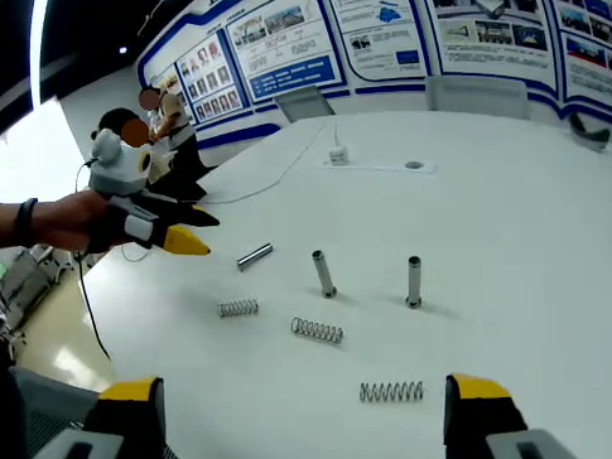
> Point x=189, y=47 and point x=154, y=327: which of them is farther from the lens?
Point x=189, y=47
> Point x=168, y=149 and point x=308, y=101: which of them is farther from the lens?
Point x=168, y=149
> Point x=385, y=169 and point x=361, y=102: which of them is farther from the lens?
Point x=361, y=102
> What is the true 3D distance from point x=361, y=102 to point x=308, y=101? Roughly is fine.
About 2 ft
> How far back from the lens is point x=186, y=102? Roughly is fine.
About 11 ft
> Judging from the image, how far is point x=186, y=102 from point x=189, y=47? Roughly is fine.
About 3 ft
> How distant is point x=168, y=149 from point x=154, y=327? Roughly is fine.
About 8 ft
